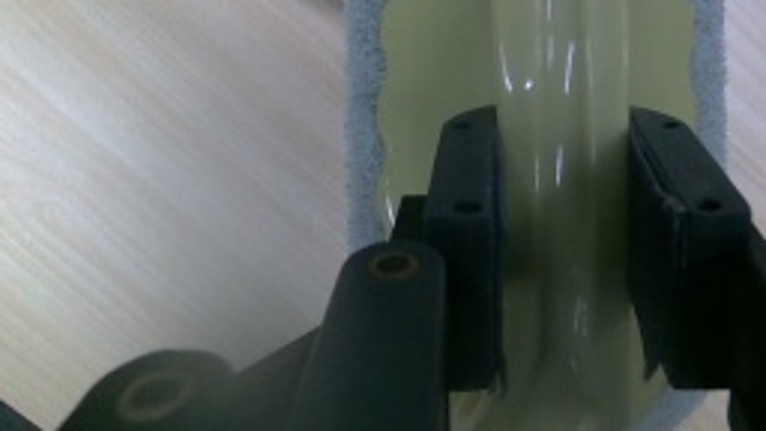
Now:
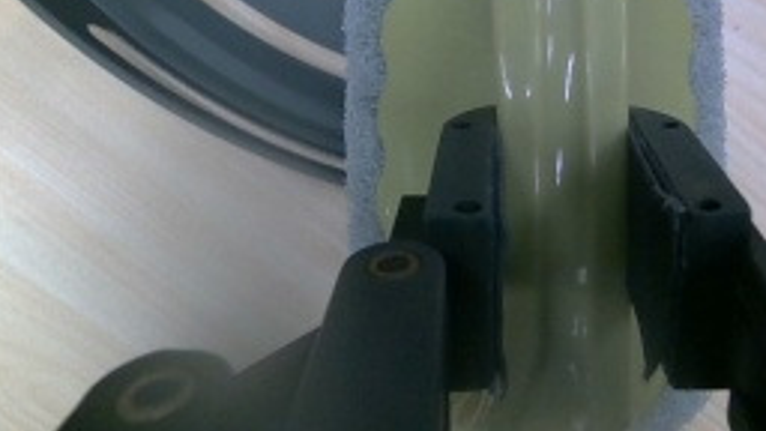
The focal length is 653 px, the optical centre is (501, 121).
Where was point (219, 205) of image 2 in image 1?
[233, 31]
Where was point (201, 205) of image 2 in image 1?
[215, 30]
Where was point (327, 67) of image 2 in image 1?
out of view
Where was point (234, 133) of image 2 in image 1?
out of view
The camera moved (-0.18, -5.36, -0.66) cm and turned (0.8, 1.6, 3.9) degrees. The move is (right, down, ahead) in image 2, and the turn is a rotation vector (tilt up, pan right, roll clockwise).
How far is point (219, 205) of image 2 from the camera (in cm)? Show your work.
In image 1: (233, 31)
Lens distortion: small
With the camera's turn undone = (233, 31) rotated by (-0.8, -1.6, -3.9) degrees = (207, 58)
Parallax in y = 58 − 205 = -147 px
Pixels from centre = 58 − 121 = -63 px
Depth = (focal length × move down − pixels from centre × move ahead) ÷ parallax = (653 × (-5.36) − (-63) × (-0.66)) ÷ (-147) = (-3500.08 − 41.58) ÷ (-147) = -3541.66 ÷ (-147) = 24.1 cm
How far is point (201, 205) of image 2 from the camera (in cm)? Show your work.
In image 1: (215, 30)
Lens distortion: small
With the camera's turn undone = (215, 30) rotated by (-0.8, -1.6, -3.9) degrees = (188, 59)
Parallax in y = 59 − 205 = -146 px
Pixels from centre = 59 − 121 = -62 px
Depth = (focal length × move down − pixels from centre × move ahead) ÷ parallax = (653 × (-5.36) − (-62) × (-0.66)) ÷ (-146) = (-3500.08 − 40.92) ÷ (-146) = -3541 ÷ (-146) = 24.3 cm
